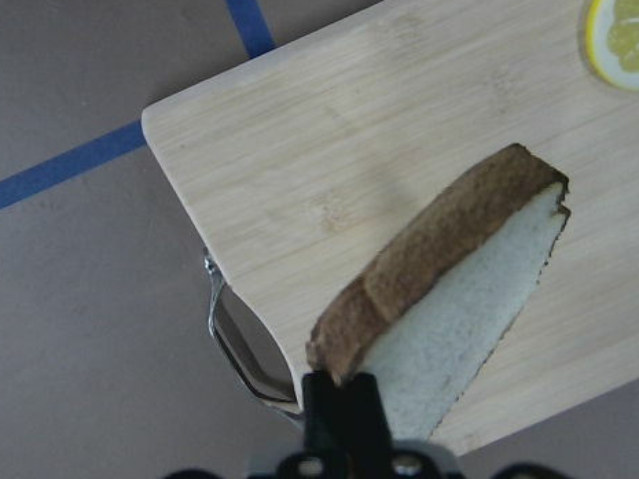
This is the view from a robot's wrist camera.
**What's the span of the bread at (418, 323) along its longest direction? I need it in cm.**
~7.0 centimetres

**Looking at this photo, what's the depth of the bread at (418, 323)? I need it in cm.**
~15.3 centimetres

